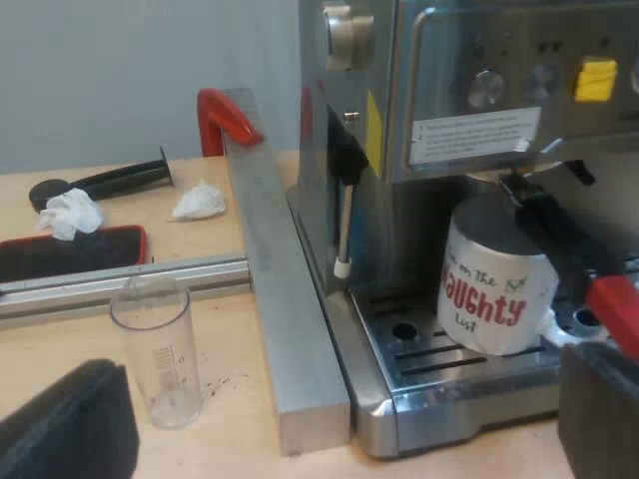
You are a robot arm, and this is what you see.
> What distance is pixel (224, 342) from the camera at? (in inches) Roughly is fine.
~21 inches
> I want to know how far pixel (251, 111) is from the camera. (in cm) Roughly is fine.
~79 centimeters
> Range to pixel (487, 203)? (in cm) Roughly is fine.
~43 centimeters
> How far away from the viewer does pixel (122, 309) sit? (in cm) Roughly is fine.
~42 centimeters
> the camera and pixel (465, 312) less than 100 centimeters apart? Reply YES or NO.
YES
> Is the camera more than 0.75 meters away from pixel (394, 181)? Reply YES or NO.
NO
